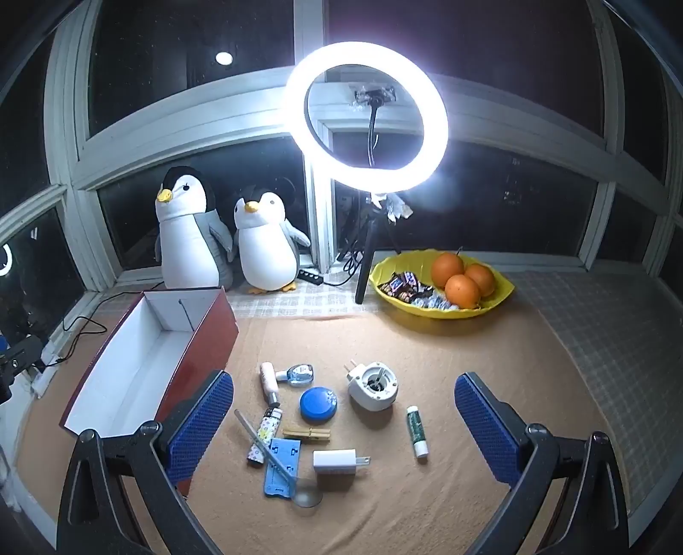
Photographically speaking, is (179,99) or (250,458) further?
(179,99)

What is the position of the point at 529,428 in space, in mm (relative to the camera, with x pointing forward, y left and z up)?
(64, -62, -44)

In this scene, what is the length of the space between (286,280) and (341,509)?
0.442m

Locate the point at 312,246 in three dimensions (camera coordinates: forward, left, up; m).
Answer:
(0.601, 0.070, 0.116)

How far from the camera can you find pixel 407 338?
1.468 feet

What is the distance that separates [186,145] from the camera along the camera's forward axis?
0.423 m

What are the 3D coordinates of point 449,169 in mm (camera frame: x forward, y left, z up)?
(534, -251, 299)

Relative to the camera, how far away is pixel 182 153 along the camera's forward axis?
451mm

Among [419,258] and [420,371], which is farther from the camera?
[419,258]

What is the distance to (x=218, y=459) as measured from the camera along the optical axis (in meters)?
0.271

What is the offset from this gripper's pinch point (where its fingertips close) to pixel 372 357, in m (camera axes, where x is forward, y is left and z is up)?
(0.286, -0.046, -0.061)

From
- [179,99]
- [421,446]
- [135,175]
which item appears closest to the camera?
[421,446]

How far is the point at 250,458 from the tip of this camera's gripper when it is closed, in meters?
0.244

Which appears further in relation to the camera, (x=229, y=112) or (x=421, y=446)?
(x=229, y=112)

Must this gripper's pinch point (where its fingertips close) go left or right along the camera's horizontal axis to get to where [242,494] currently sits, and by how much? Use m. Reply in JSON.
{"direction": "left", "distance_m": 0.122}

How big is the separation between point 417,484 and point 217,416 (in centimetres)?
27.2

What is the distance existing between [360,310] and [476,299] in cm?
22.7

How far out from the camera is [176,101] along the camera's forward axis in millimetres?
354

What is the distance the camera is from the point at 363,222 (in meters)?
0.518

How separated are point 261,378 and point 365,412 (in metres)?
0.159

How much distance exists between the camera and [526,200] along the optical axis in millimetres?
566

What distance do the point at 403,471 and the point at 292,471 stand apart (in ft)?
0.437

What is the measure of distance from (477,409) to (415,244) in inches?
23.92

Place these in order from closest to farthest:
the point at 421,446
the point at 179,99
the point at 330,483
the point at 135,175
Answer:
the point at 330,483, the point at 421,446, the point at 179,99, the point at 135,175

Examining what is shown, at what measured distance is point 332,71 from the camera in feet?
1.150

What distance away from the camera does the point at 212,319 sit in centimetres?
36.3

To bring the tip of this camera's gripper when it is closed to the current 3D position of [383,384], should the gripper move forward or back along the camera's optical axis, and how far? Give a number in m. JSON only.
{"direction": "forward", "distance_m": 0.210}
